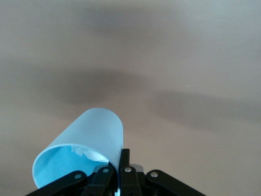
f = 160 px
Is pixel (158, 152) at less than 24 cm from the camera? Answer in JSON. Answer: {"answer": false}
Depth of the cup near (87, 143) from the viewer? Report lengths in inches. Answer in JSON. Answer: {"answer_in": 5.0}
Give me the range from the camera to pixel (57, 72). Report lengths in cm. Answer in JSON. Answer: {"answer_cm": 31.7}
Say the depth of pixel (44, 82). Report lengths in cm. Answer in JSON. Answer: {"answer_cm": 33.6}
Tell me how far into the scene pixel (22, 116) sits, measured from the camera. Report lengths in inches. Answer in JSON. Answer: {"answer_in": 15.8}
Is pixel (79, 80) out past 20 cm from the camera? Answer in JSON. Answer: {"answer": true}
